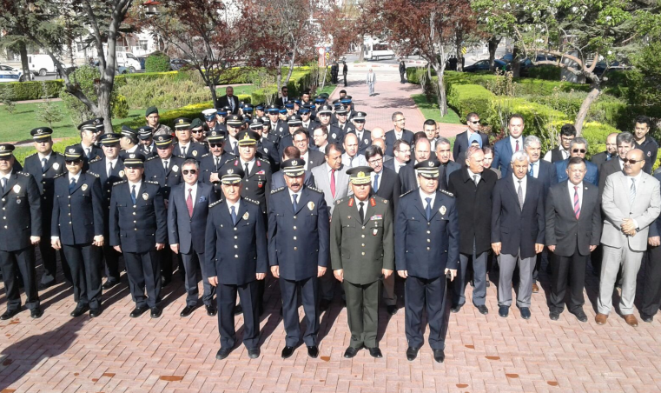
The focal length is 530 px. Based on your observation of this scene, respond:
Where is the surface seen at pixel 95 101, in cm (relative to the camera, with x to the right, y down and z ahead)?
(-892, -362, 2032)

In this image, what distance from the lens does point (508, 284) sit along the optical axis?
6.76 metres

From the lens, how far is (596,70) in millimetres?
34216

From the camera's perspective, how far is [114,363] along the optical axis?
19.2ft

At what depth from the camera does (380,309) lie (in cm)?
703

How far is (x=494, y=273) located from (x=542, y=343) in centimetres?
226

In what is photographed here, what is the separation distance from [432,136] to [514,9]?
9745mm

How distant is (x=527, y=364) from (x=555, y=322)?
1216mm

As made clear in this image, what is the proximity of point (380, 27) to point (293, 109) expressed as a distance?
464 inches

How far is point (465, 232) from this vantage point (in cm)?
688

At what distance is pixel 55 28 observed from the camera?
28.4 m

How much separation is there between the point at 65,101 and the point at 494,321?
18.3 m

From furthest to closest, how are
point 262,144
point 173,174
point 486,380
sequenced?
1. point 262,144
2. point 173,174
3. point 486,380

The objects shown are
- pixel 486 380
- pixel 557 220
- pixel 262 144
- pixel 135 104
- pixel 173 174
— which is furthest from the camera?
pixel 135 104

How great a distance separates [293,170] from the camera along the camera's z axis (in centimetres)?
584

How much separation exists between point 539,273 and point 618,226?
80.5 inches

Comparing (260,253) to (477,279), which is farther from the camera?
(477,279)

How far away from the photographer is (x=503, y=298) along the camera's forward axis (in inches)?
269

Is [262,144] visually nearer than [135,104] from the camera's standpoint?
Yes

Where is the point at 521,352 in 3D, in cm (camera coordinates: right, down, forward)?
(213, 173, 593)

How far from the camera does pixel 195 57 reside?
56.9 ft

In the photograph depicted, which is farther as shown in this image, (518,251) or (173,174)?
(173,174)

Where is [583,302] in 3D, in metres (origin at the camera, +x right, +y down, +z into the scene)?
(3.22, 1.34, 6.77)
